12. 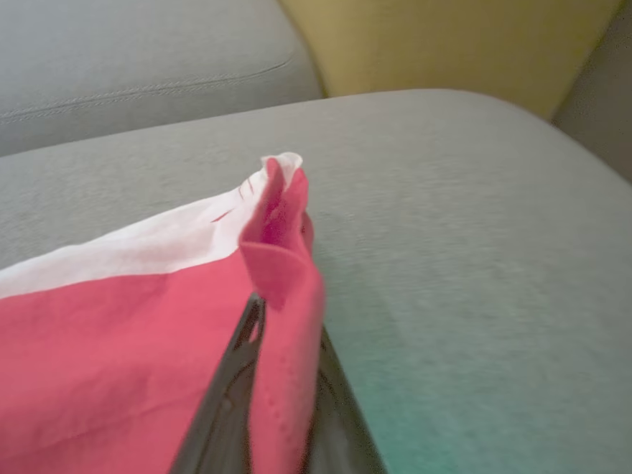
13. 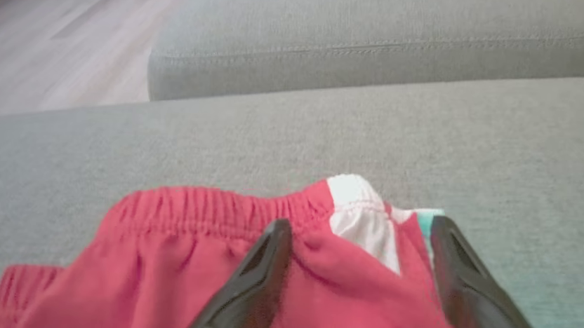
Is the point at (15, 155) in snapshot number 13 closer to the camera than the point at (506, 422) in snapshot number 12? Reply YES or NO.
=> NO.
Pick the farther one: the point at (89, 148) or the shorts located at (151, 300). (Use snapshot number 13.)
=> The point at (89, 148).
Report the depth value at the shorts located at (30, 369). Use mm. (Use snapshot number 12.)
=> 114 millimeters.
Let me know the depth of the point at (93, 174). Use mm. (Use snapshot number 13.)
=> 205 millimeters.
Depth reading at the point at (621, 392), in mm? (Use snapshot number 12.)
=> 141 millimeters.
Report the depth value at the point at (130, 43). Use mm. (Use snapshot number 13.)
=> 1373 millimeters.
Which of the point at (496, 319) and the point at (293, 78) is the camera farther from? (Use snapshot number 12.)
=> The point at (293, 78).
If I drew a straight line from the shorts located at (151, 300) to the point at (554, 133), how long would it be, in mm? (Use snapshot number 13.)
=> 194 millimeters.
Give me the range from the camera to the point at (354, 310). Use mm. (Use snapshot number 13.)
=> 88 millimeters.
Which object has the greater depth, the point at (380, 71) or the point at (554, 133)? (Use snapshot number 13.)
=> The point at (380, 71).
